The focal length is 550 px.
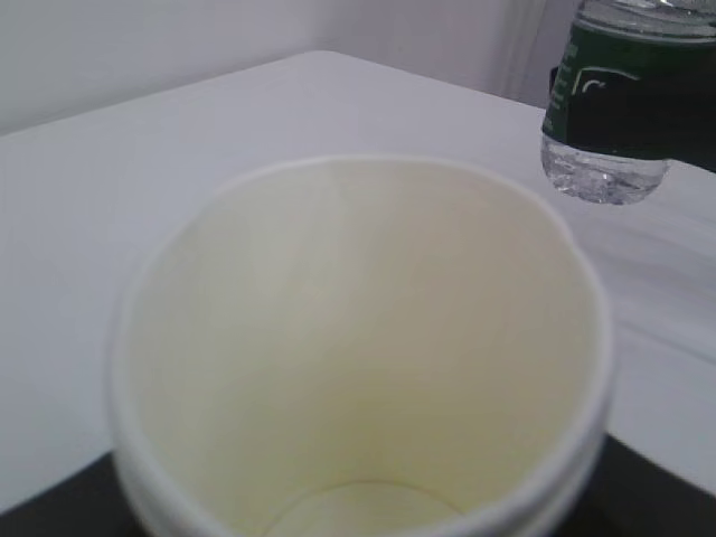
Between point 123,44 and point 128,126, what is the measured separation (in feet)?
0.275

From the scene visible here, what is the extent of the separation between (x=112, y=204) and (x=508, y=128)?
38.1cm

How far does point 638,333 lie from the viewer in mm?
293

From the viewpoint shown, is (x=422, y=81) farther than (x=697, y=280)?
Yes

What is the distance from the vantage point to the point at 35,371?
0.739 ft

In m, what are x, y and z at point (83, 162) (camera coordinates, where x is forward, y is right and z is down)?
(0.376, -0.186, -0.059)

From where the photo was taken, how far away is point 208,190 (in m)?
0.366

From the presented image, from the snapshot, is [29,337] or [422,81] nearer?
[29,337]

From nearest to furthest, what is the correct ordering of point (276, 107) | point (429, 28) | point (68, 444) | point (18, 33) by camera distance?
point (68, 444) < point (18, 33) < point (276, 107) < point (429, 28)

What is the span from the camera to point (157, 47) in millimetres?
492

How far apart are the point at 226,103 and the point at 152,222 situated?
0.209 meters

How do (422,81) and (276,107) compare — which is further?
(422,81)

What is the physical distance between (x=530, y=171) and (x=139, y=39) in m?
0.350

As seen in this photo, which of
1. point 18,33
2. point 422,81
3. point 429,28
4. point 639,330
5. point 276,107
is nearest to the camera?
point 639,330

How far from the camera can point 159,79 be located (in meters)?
0.509

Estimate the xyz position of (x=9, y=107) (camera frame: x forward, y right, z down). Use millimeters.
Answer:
(406, -255, -104)

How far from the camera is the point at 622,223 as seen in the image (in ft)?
1.312

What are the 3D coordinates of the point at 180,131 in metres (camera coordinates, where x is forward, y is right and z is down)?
(0.438, -0.141, -0.094)

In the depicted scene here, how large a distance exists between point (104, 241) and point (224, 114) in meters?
0.207

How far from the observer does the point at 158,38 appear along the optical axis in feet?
1.604

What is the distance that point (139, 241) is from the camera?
31.0 centimetres

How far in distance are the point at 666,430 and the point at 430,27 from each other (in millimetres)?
824

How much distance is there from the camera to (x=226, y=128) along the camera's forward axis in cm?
45.6
